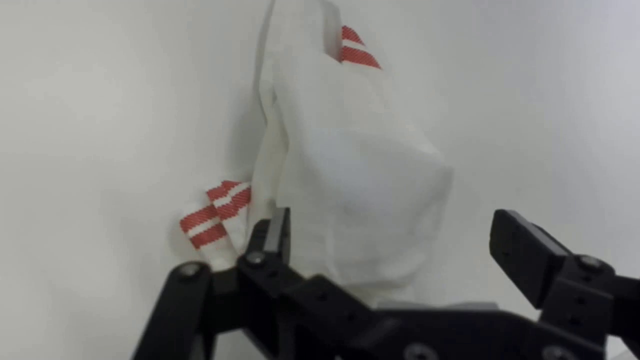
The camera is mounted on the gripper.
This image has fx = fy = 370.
Input: If you measured straight from the cloth at (349, 165) to the spot at (8, 239) with a ruler, what would you get? No need to be exact.
Output: 24 cm.
Input: If you measured straight from the spot at (297, 325) to the spot at (328, 218) with a ruler, what would you get? No need to be exact.
Output: 11 cm.
Input: If you measured straight from the spot at (147, 85) to the spot at (422, 75) with a ruler, what would you get? No need to be exact.
Output: 21 cm.
Input: If you measured straight from the spot at (200, 180) to the spot at (425, 165) with a ruler, what would you get? No need to be exact.
Output: 16 cm.
Input: From the camera, how far is the spot at (297, 325)? No need to be exact.
Output: 9 cm.
Input: Which is the more faraway one, the cloth at (349, 165) or the spot at (422, 75)?
Output: The spot at (422, 75).
Input: What distance separates the spot at (200, 180) from the camera? No need to be exact.
Output: 27 cm.
Input: Okay, the spot at (425, 165) versus the spot at (147, 85): which one's closer to the camera?
Output: The spot at (425, 165).
